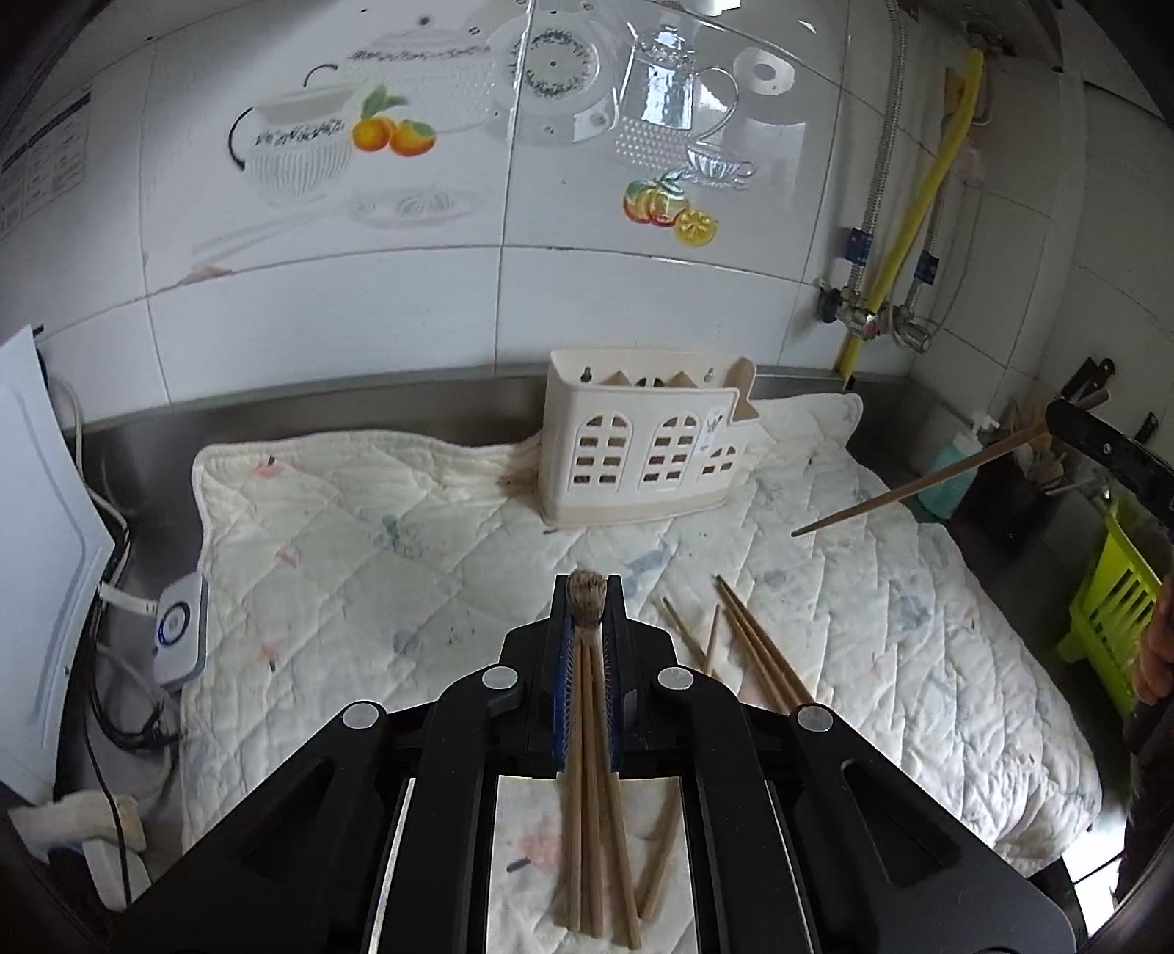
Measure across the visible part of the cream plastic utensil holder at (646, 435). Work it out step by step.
Real size ~ 15.3 cm
Edges: (649, 350), (649, 519)
Apparent size = 519 - 350 = 169 px
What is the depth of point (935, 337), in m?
0.547
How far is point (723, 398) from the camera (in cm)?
35.3
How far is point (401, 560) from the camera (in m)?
0.337
